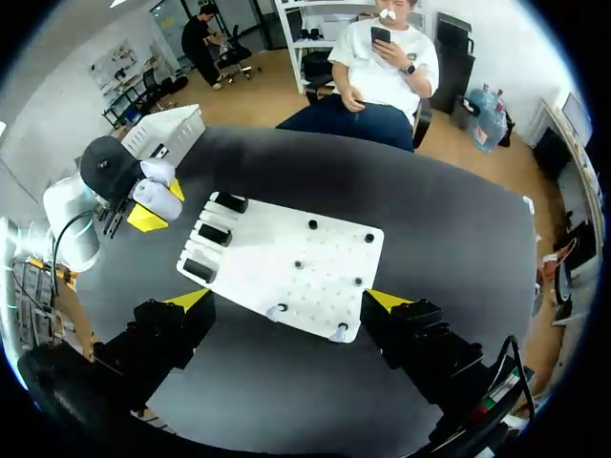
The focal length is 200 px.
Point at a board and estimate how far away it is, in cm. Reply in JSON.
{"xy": [286, 259], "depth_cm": 27.3}
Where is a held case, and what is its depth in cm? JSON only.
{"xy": [158, 198], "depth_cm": 13.4}
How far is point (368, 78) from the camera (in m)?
0.667
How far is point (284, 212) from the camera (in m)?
0.305
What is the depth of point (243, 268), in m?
0.279
